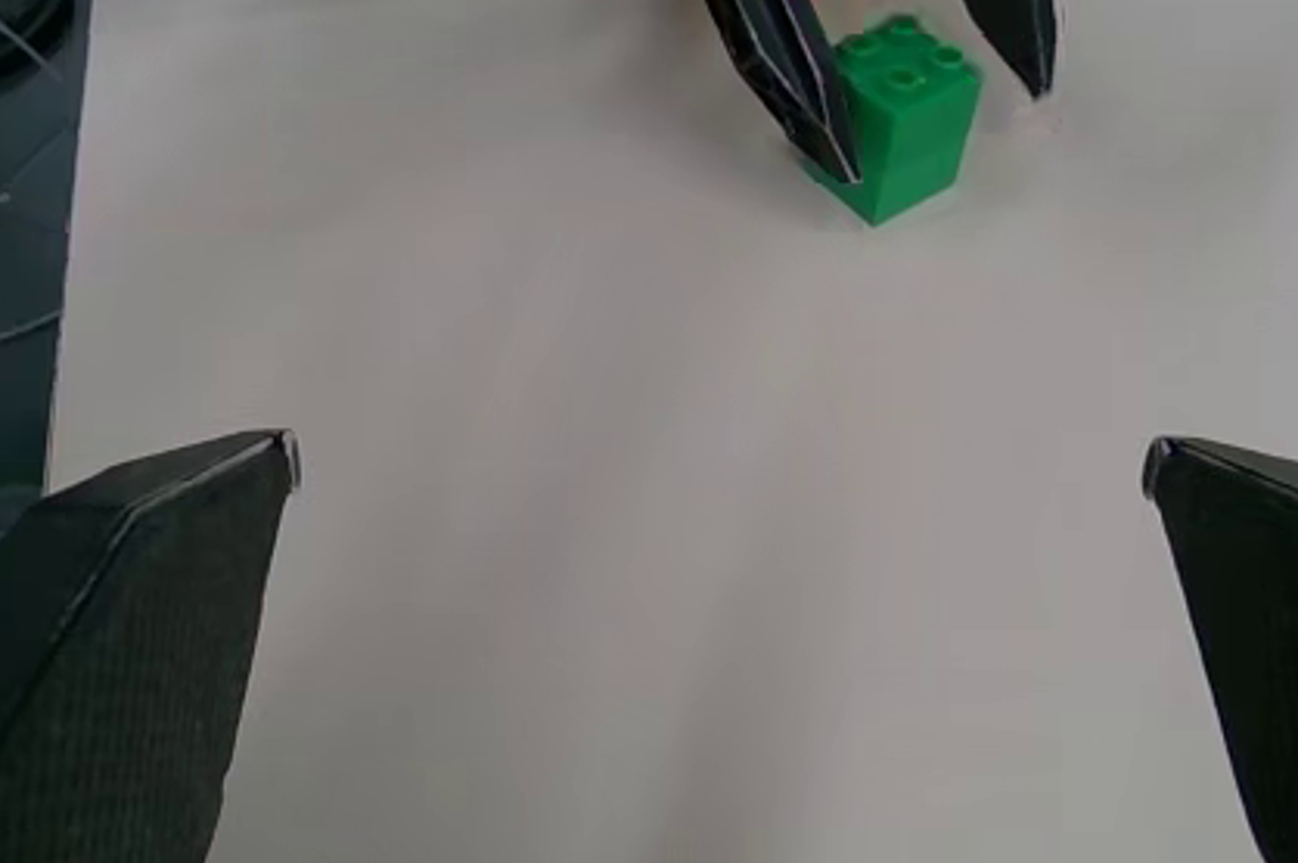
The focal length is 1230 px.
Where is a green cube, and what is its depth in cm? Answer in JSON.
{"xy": [908, 85], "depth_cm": 29.9}
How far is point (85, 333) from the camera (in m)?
0.301
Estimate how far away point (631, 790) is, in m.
0.222
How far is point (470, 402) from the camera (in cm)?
28.2
